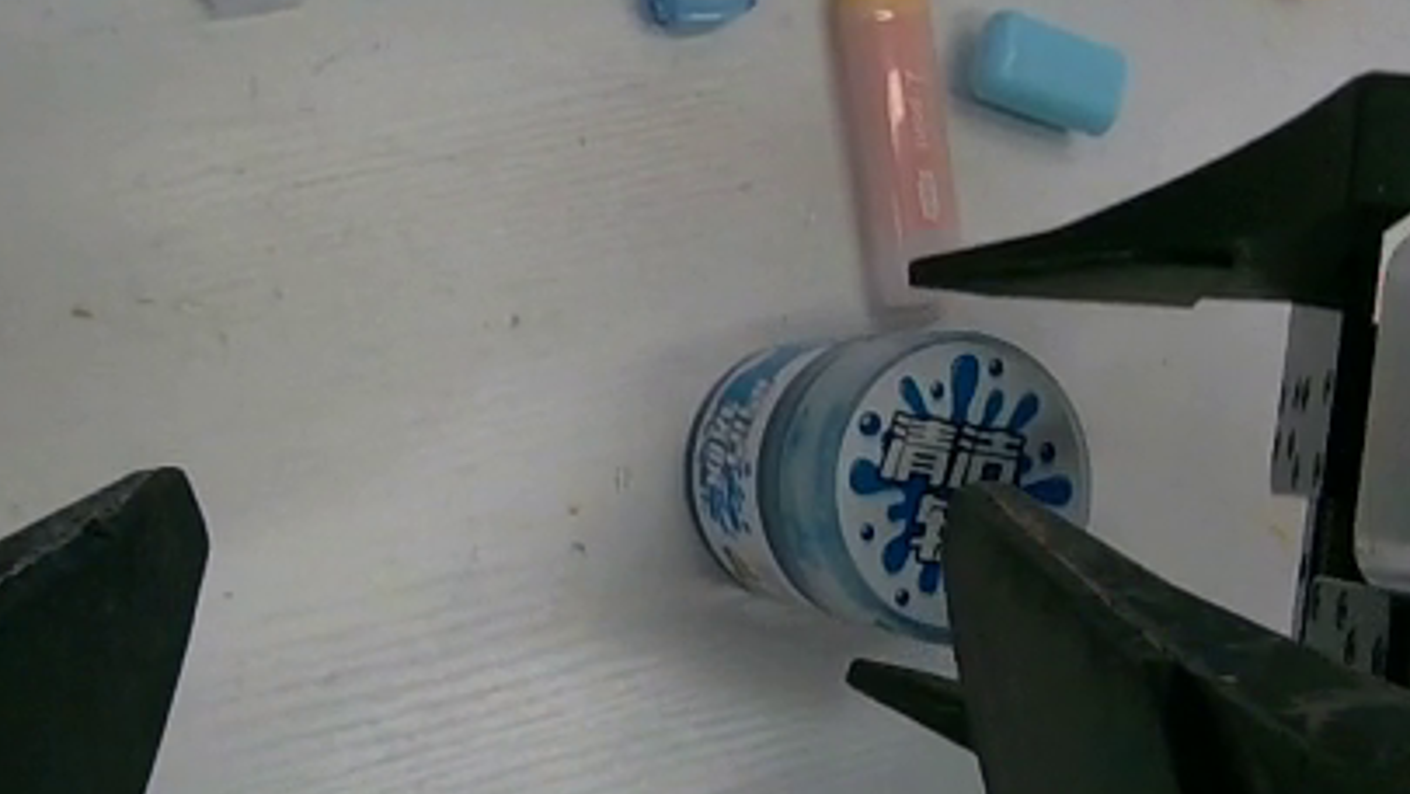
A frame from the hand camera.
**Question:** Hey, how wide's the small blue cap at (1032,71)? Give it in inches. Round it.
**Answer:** ~1 inch

